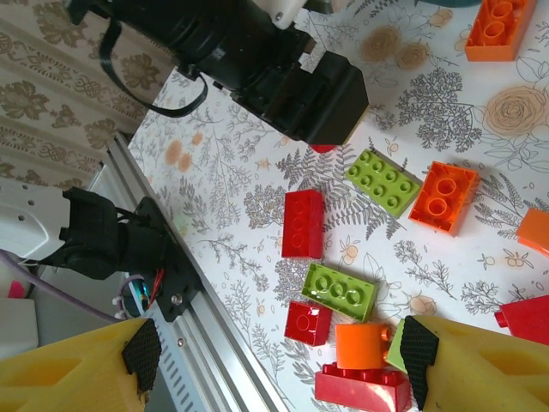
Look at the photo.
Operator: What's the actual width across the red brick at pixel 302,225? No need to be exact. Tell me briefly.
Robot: Something like 4 centimeters.
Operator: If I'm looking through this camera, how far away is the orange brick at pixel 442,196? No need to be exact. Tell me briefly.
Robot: Looks like 24 centimeters.
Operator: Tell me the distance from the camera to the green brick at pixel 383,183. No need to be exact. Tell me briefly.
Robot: That's 29 centimeters.
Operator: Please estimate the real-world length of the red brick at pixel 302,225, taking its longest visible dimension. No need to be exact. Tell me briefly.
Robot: It comes to about 6 centimeters.
